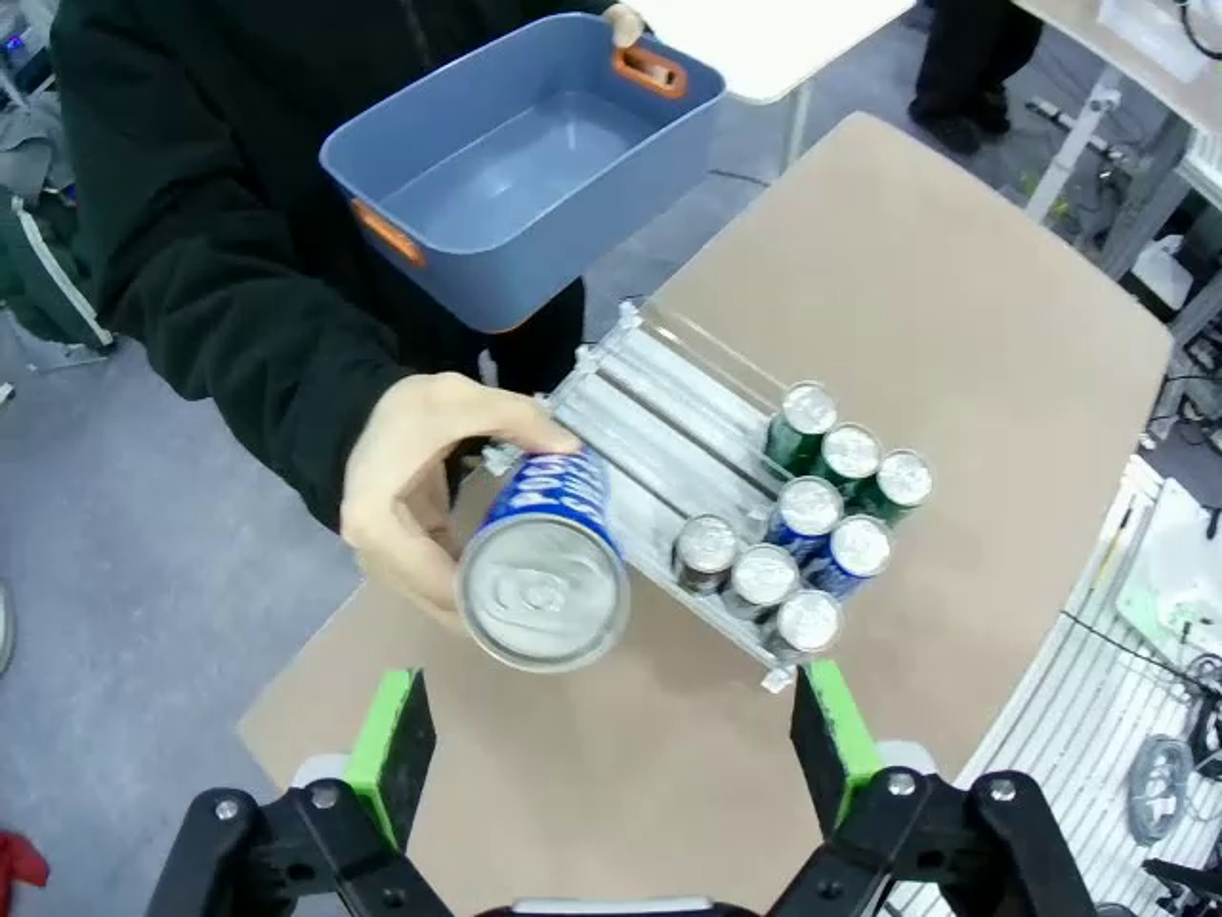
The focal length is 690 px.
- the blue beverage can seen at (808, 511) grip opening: 4.9cm
